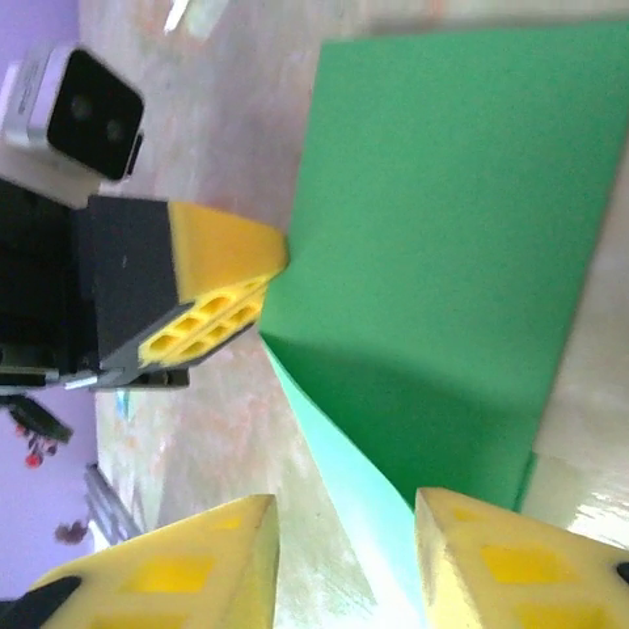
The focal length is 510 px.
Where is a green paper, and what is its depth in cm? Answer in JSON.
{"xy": [461, 151], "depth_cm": 13.6}
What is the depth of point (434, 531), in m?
0.08
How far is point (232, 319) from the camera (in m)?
0.19
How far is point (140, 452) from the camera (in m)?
0.45
